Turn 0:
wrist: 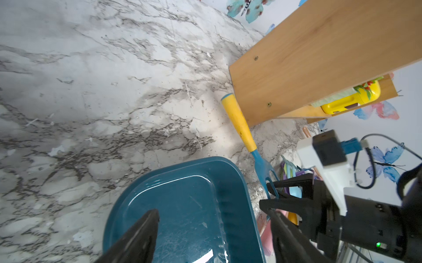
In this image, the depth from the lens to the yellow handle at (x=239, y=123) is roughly twenty-five centimetres.
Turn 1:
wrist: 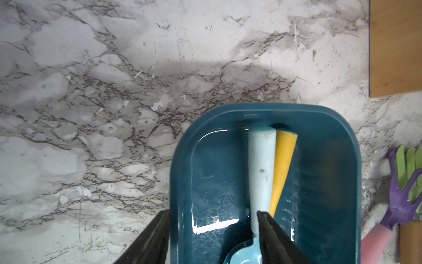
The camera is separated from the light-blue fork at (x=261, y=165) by fifteen centimetres.
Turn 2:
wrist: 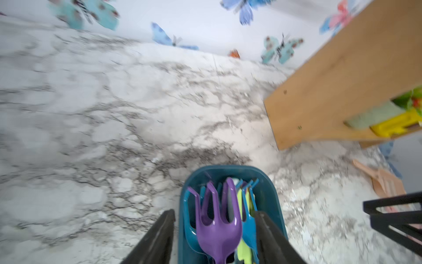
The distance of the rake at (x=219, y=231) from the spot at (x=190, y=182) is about seven centimetres.
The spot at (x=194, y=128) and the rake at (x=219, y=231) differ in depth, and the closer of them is the rake at (x=219, y=231).
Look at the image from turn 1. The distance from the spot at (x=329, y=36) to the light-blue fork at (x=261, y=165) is nineteen centimetres.
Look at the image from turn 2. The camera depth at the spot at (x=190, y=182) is twenty-two centimetres.
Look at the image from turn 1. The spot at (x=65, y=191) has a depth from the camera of fourteen centimetres.
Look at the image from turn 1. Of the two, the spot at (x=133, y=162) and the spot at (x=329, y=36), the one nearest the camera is the spot at (x=133, y=162).
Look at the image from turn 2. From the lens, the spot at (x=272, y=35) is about forty-seven centimetres away.
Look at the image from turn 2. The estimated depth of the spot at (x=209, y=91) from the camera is thirty-nine centimetres.
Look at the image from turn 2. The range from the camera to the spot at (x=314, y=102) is thirty-one centimetres.
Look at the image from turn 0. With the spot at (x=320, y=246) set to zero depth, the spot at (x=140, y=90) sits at six centimetres.
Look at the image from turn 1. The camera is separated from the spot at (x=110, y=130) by fifteen centimetres.
